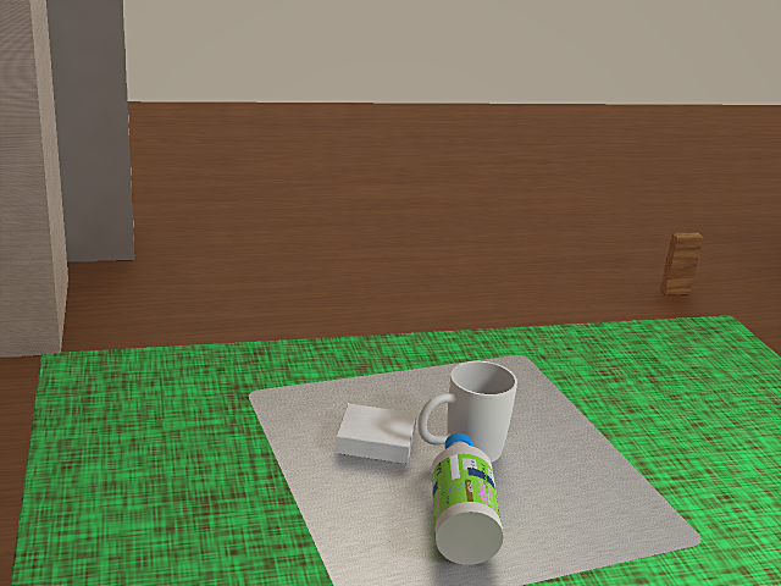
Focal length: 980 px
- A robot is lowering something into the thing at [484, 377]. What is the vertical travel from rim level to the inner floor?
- 3.6 inches
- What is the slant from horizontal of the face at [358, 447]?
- 90°
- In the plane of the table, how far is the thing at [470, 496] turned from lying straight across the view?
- 90°
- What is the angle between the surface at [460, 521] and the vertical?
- 0°
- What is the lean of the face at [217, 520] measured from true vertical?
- 90°
